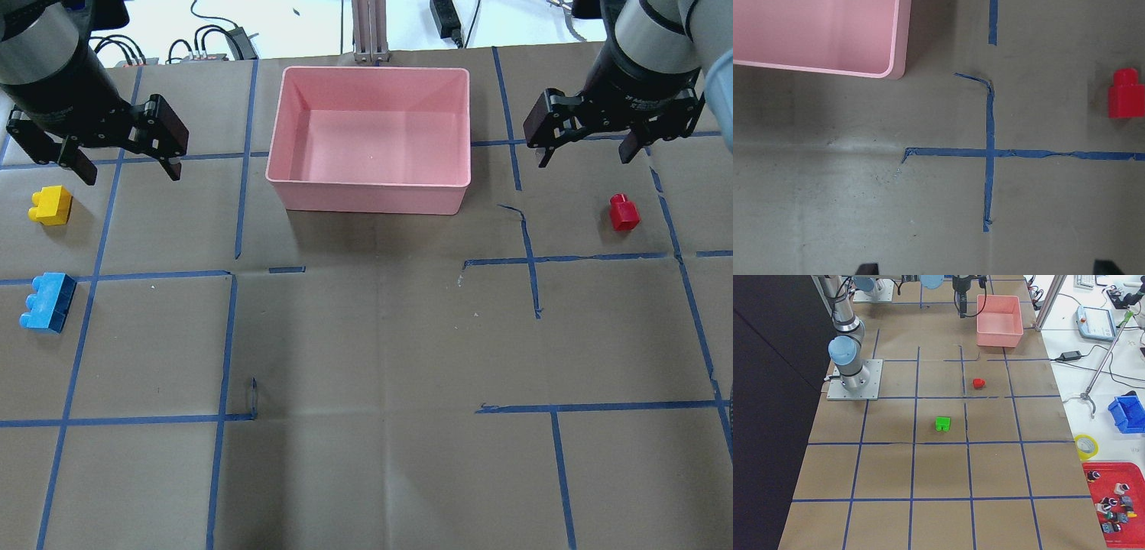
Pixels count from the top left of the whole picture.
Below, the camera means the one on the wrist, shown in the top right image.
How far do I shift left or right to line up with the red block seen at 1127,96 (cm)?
18 to the right
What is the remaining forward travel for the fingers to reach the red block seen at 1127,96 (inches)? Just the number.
10
